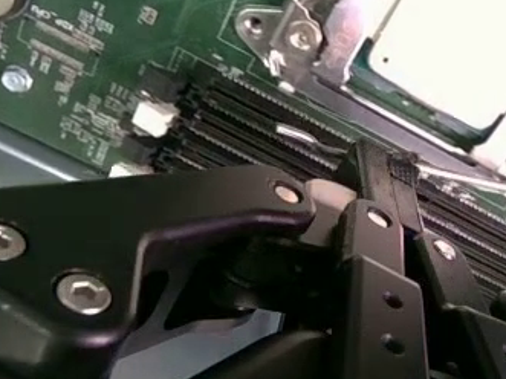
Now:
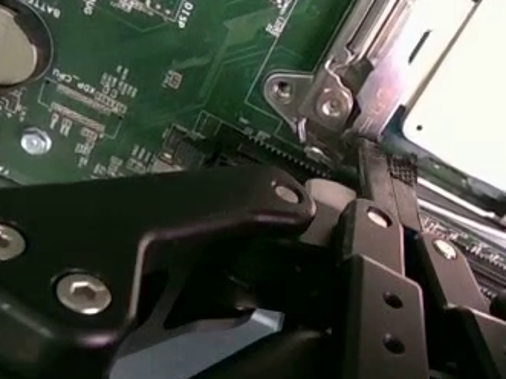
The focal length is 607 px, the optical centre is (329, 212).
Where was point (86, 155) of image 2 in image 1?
[65, 93]
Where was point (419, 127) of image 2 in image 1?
[386, 59]
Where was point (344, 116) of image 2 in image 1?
[313, 50]
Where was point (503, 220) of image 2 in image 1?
[471, 157]
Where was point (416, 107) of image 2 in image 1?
[382, 39]
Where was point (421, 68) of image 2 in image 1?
out of view
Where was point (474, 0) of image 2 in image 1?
out of view
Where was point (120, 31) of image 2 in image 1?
out of view
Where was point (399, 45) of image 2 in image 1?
out of view
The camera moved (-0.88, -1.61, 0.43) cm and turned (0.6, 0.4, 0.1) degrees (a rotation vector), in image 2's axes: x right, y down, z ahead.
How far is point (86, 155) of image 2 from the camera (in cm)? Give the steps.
Same point in image 1: (65, 93)
Lens distortion: small
With the camera's turn undone = (65, 93) rotated by (-0.6, -0.4, -0.1) degrees = (60, 100)
Parallax in y = 100 - 155 = -55 px
Pixels from centre = 100 - 212 = -112 px
Depth = (focal length * move down - pixels from centre * move ahead) / parallax = (607 * (-1.61) - (-112) * 0.43) / (-55) = (-977.27 - (-48.16)) / (-55) = -929.11 / (-55) = 16.9 cm
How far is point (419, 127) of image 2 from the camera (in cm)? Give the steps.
Same point in image 1: (386, 59)
Lens distortion: small
With the camera's turn undone = (386, 59) rotated by (-0.6, -0.4, -0.1) degrees = (381, 66)
Parallax in y = 66 - 127 = -61 px
Pixels from centre = 66 - 212 = -146 px
Depth = (focal length * move down - pixels from centre * move ahead) / parallax = (607 * (-1.61) - (-146) * 0.43) / (-61) = (-977.27 - (-62.78)) / (-61) = -914.49 / (-61) = 15.0 cm
